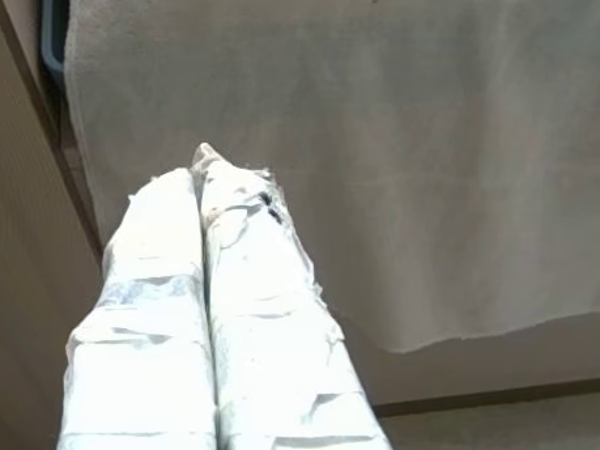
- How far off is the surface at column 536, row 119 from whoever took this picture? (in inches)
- about 15.7 in
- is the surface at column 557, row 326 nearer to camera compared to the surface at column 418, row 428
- yes
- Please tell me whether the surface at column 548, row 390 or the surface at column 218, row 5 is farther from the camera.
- the surface at column 548, row 390
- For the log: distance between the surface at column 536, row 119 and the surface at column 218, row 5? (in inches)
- about 6.1 in
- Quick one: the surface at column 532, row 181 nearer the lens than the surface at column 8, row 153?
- no
